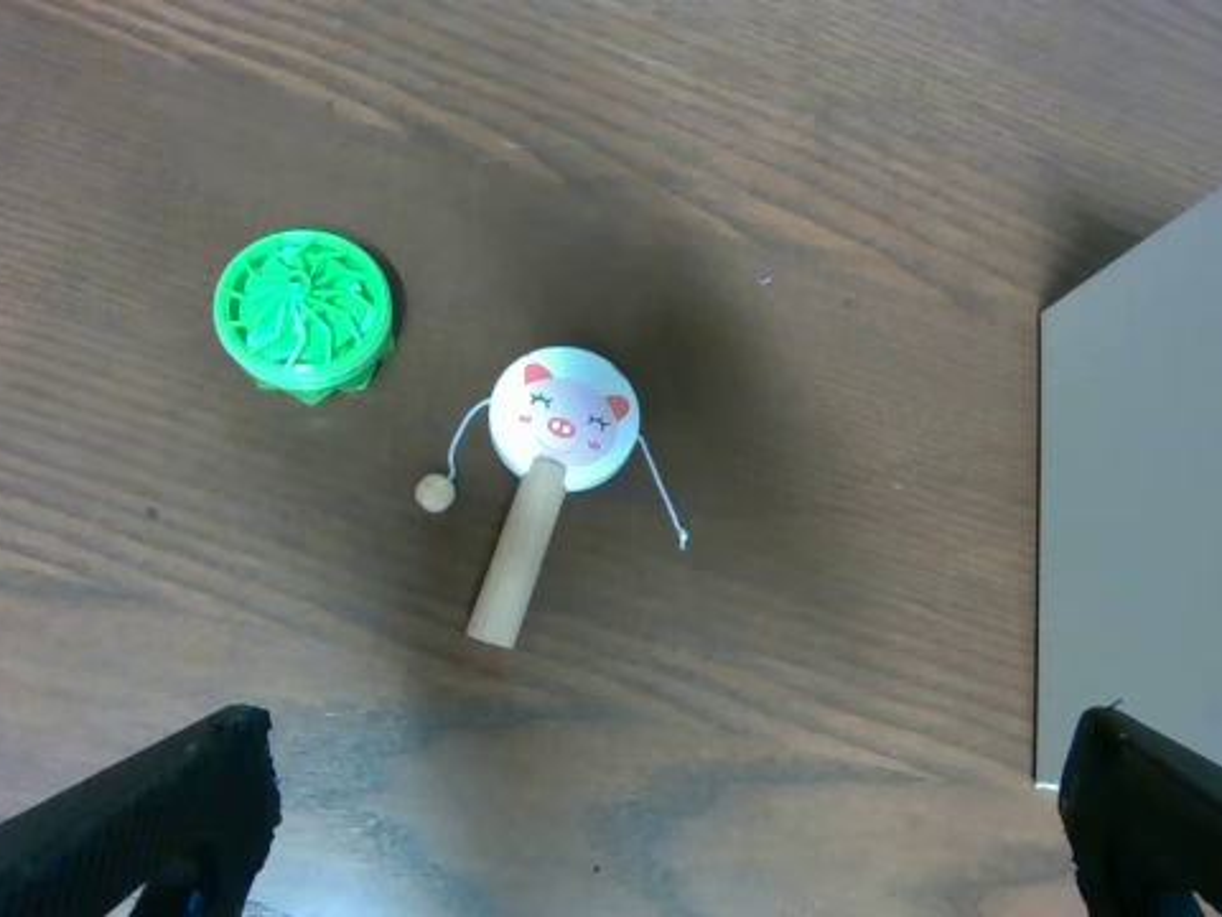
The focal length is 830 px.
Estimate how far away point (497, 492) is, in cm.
27.3
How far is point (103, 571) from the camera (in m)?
0.241
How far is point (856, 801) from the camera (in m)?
0.268
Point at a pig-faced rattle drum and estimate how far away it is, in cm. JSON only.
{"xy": [563, 408], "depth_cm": 27.5}
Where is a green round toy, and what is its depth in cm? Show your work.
Position in the image: (304, 291)
Edges: (244, 249), (370, 375)
Span in the image = sqrt((370 - 244)**2 + (375 - 249)**2) = 178 px
Actual span ~ 5.4 cm
Depth = focal length * actual span / span in the image = 830 * 5.4 / 178 = 25.2 cm
